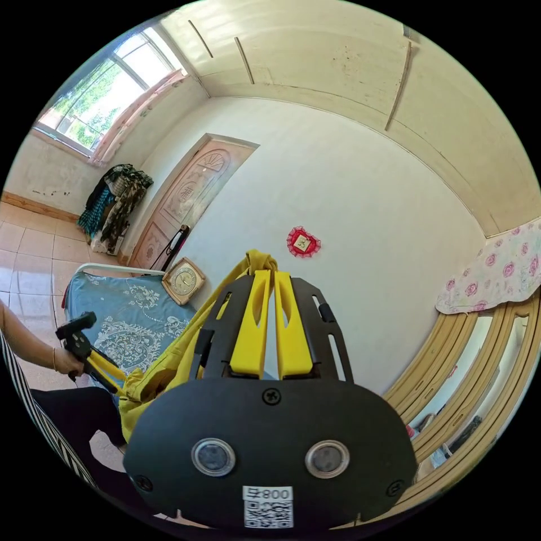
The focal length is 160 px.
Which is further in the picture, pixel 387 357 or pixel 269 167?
pixel 269 167

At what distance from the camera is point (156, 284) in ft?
4.741

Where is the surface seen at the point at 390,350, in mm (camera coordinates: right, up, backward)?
(1265, -810, -1292)

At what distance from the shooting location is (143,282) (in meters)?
1.303

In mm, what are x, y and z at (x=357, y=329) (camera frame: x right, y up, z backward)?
(853, -557, -1395)

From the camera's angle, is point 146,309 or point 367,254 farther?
point 367,254

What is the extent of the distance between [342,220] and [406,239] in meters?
0.776

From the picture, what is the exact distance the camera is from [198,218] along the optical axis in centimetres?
191.3

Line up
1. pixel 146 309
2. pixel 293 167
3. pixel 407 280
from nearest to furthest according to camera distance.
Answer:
pixel 146 309
pixel 407 280
pixel 293 167

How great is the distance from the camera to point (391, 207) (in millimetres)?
1411

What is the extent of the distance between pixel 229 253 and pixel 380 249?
63.87 inches

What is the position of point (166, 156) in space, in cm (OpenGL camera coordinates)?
(-206.8, 229.7, -218.1)

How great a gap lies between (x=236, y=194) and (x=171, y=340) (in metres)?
1.696

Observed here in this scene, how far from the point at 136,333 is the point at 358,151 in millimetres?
2959

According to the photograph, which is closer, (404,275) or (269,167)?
(404,275)

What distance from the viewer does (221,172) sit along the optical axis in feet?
6.387

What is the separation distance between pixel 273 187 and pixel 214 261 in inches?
42.82

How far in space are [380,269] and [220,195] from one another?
6.736ft

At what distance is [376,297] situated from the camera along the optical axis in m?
1.383

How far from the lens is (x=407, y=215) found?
4.466ft

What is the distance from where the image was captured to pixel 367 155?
1.509 meters

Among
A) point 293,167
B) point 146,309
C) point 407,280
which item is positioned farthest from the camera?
point 293,167

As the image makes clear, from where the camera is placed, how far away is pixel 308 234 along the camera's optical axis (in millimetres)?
1569
